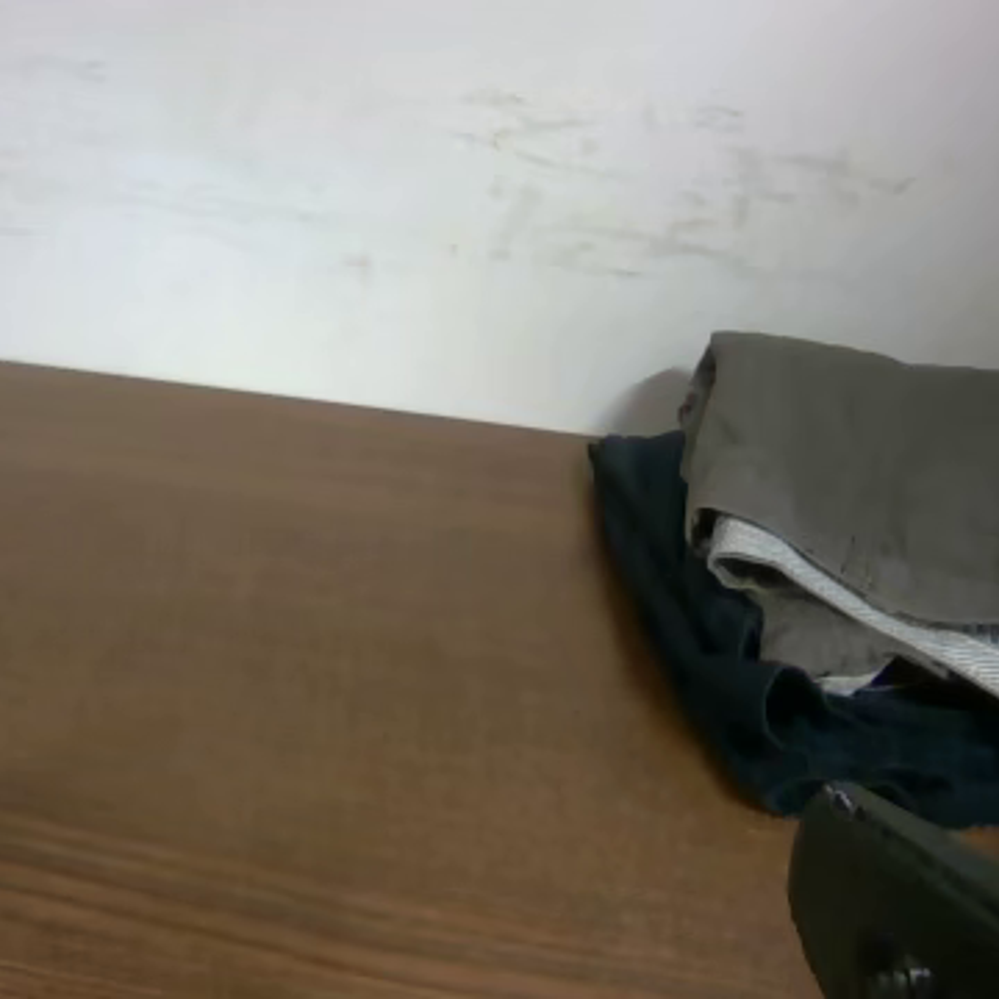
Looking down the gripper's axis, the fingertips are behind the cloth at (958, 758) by 19cm.
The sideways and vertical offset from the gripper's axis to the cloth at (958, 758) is 22cm to the right and 16cm down.
